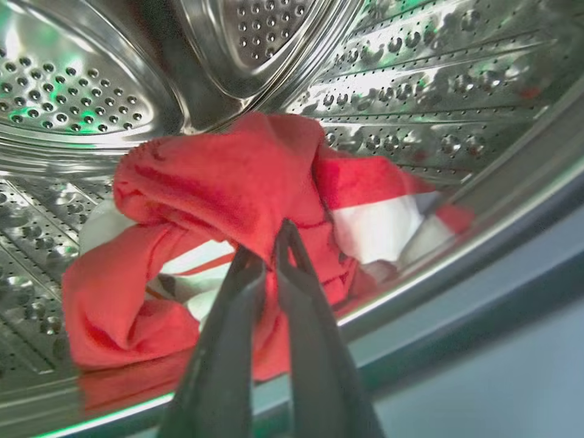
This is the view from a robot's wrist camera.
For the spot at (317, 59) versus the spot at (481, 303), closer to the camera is the spot at (481, 303).
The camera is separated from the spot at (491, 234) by 5.0 inches.
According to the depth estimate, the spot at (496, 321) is 4.8 inches from the camera.
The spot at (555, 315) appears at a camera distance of 4.4 inches.
